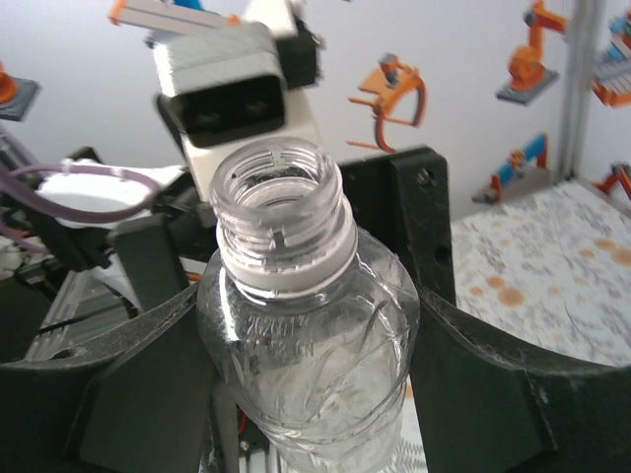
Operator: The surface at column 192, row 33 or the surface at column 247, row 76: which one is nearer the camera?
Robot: the surface at column 247, row 76
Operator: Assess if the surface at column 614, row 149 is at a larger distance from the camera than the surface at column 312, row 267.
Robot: yep
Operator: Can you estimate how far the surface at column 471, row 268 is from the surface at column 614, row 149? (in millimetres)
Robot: 368 mm
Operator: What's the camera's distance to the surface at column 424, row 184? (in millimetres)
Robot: 158 mm
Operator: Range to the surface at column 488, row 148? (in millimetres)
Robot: 826 mm
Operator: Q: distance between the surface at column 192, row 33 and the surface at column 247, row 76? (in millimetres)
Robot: 576 mm
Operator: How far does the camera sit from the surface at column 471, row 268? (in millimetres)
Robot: 725 mm
